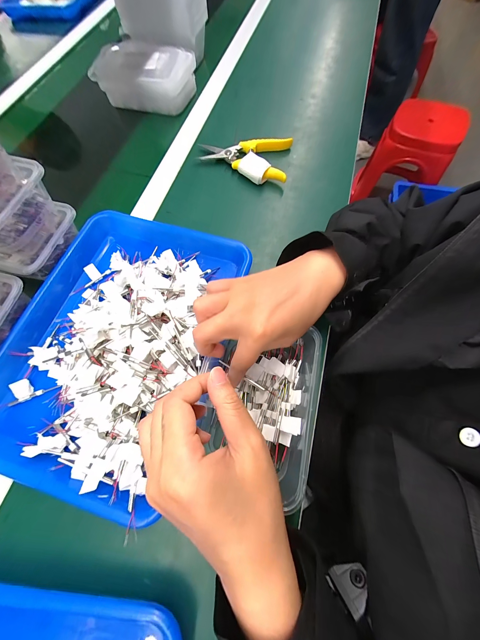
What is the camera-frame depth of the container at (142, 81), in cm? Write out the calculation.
Edges: (88, 68), (196, 89)
True span parallel to the image plane ≈ 22.2 cm
Span in pixels = √((196 - 88)² + (89 - 68)²) = 110 px
Focal length ≈ 230 px
Depth = focal length · true span / span in pixels = 230 · 22.2 / 110 = 46.4 cm
